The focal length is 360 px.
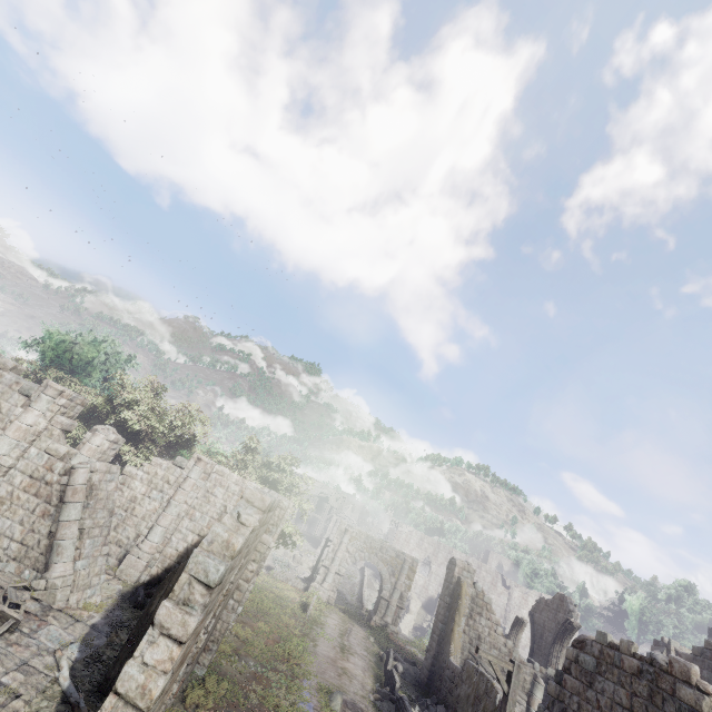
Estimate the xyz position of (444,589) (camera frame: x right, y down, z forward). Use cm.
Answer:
(572, 1508, 2303)

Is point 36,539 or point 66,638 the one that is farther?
point 36,539

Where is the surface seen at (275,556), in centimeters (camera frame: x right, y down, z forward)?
(-1187, 2954, 5238)

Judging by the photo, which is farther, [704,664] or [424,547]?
[424,547]

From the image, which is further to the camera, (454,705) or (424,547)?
(424,547)

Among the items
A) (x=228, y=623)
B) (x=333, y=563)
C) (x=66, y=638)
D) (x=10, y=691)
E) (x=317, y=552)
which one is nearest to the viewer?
(x=10, y=691)

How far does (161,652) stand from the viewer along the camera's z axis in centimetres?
654

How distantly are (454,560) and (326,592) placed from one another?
12.4 meters

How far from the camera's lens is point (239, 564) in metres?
9.95

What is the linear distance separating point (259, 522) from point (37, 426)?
1087cm

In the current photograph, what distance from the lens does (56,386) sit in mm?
14414

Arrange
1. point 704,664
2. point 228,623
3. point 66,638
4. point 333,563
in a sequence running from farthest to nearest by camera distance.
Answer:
1. point 333,563
2. point 704,664
3. point 228,623
4. point 66,638

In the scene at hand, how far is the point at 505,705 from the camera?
1082cm

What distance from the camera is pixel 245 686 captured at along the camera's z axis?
12.4m

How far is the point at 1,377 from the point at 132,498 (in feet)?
26.0

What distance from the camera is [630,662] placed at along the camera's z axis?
10.3 metres

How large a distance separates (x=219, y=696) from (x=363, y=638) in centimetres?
1596

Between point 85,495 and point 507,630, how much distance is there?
61.6 m

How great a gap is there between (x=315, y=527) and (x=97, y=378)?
173 feet

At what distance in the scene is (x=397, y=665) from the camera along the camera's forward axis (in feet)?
69.7

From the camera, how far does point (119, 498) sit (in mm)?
18000

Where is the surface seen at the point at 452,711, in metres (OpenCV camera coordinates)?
(4.62, 17.07, 17.09)

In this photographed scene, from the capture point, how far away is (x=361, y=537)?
3172cm
